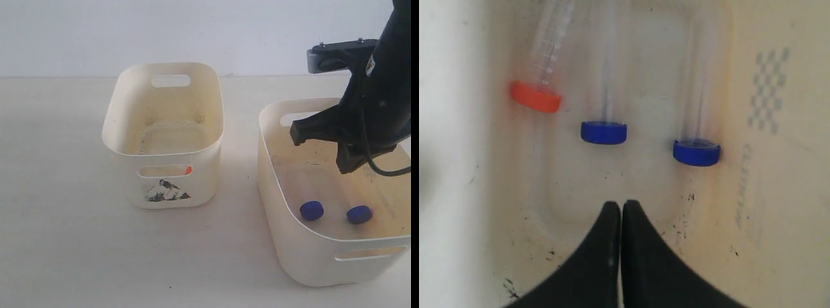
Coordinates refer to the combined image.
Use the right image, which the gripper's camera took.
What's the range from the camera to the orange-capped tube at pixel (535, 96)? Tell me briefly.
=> About 0.219 m from the camera.
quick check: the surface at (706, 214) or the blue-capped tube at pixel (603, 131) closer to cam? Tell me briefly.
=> The blue-capped tube at pixel (603, 131) is nearer.
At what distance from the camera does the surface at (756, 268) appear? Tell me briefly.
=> That's 0.183 m.
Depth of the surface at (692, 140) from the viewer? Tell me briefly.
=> Approximately 0.250 m.
